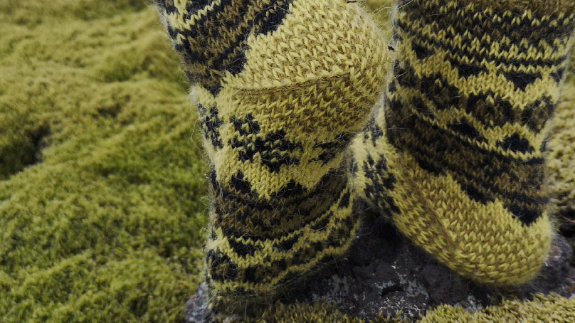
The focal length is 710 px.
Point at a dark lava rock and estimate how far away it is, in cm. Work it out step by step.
Pixel: (401, 282)
Edges: (189, 299), (572, 265)
Span in pixels = sqrt((572 - 189)^2 + (299 - 265)^2) = 385 px
Real span: about 26.0 cm
Depth = focal length * real span / span in pixels = 710 * 26.0 / 385 = 47.9 cm
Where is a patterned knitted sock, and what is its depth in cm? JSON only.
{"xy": [241, 16], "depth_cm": 36.9}
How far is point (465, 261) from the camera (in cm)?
45.6
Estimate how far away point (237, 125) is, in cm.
39.0
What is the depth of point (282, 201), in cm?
41.4
